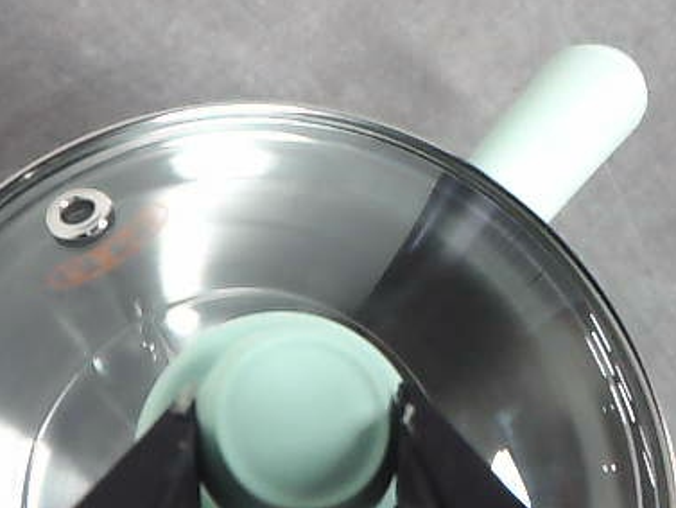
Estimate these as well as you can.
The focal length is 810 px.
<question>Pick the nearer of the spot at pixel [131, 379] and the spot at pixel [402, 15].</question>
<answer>The spot at pixel [131, 379]</answer>
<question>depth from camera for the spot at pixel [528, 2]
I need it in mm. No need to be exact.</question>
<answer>Approx. 402 millimetres</answer>
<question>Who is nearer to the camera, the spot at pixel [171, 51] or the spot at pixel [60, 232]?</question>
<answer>The spot at pixel [60, 232]</answer>
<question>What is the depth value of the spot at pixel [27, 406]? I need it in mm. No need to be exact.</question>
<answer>Approx. 166 millimetres</answer>
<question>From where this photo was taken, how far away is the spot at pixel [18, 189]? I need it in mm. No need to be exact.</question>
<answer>Approx. 168 millimetres</answer>
